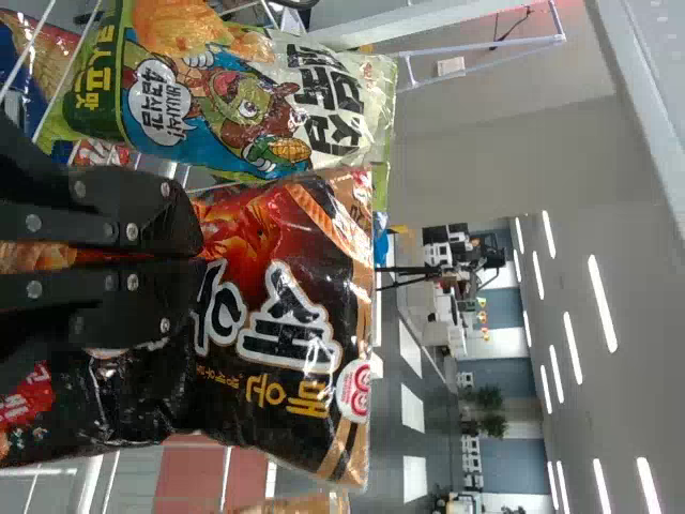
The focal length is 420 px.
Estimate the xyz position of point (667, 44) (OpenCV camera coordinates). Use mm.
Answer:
(195, -128, 255)

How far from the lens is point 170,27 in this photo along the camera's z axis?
278 mm

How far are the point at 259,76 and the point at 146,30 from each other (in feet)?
0.252

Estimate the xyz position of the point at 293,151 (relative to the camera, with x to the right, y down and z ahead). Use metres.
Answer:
(-0.035, -0.068, 0.279)

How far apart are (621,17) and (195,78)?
28.0cm

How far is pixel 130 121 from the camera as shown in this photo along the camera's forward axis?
25.6 centimetres

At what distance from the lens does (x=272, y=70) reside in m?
0.292

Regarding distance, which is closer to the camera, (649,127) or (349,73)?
(649,127)

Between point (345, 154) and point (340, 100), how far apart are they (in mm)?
41

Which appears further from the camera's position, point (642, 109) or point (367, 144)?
point (367, 144)

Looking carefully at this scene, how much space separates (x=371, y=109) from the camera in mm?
316

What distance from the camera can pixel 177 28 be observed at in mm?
279

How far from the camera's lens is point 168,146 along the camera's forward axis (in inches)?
10.45

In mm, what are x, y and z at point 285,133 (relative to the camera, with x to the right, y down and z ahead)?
(-41, -80, 278)

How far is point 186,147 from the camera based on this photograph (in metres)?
0.267

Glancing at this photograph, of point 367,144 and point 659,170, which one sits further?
point 367,144

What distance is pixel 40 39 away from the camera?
0.947 ft

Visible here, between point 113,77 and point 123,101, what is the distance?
17mm

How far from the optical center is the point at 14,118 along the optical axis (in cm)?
26.3

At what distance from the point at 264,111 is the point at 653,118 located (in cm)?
23.2

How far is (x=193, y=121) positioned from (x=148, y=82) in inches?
1.41
